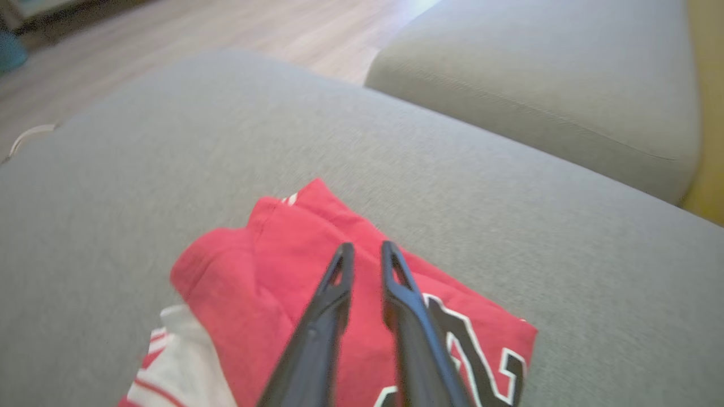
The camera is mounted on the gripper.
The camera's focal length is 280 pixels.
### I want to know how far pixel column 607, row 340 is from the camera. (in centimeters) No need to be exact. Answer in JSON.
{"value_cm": 18}

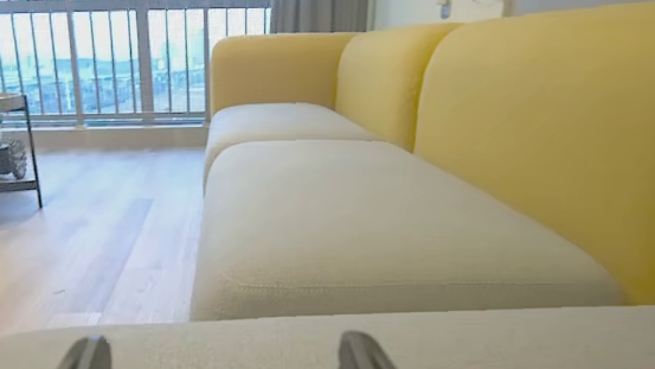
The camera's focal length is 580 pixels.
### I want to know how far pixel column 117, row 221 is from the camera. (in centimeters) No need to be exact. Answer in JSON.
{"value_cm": 214}

